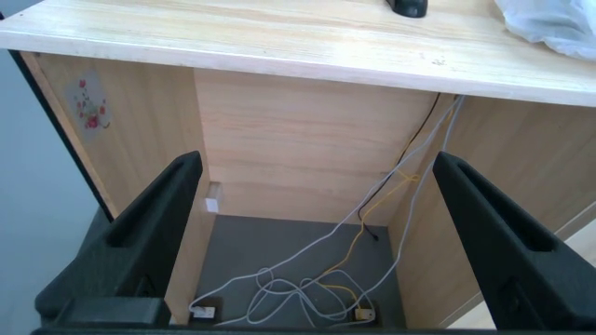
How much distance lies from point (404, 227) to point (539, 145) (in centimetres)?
61.5

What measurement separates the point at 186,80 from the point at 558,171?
81.7 centimetres

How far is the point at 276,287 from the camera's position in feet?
3.700

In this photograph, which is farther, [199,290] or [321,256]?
[321,256]

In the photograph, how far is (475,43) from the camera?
1.267ft

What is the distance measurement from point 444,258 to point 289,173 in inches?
21.76

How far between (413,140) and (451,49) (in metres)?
0.654

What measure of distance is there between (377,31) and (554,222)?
479 mm

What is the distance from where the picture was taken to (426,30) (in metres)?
0.402

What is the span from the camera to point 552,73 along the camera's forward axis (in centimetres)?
34.1

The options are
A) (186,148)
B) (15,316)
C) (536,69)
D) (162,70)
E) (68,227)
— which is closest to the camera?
(536,69)

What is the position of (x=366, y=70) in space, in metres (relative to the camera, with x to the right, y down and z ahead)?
(0.064, -0.101, 0.300)

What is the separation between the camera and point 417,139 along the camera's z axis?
984mm

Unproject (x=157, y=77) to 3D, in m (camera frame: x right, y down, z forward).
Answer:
(-0.283, -0.194, 0.619)

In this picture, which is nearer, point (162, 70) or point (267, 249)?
point (162, 70)

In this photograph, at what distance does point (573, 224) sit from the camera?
20.68 inches

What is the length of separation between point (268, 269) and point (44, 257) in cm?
76.8

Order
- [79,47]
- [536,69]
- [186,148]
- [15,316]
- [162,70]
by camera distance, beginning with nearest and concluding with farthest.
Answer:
[79,47] < [536,69] < [162,70] < [186,148] < [15,316]

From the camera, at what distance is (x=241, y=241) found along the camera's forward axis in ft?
4.035

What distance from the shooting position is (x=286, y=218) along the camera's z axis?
1.300 metres

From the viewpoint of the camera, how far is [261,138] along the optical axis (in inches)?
38.99

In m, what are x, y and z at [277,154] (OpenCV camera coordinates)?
(-0.072, -0.069, 1.041)

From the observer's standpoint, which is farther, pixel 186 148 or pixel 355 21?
pixel 186 148
